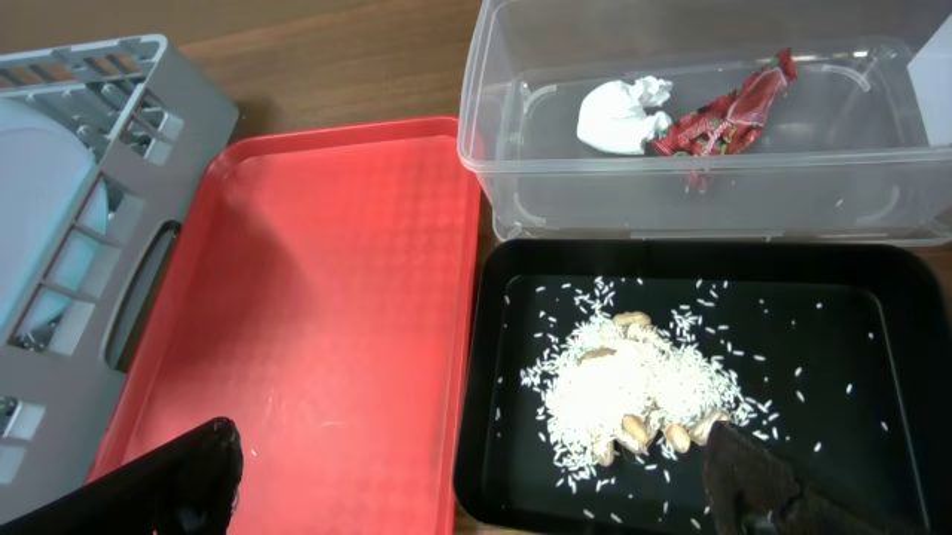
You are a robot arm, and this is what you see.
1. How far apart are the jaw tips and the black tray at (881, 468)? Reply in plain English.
Close to 30.4 cm.
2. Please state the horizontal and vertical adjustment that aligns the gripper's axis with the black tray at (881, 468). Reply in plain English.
You'd move 23.3 cm to the right and 14.7 cm down.
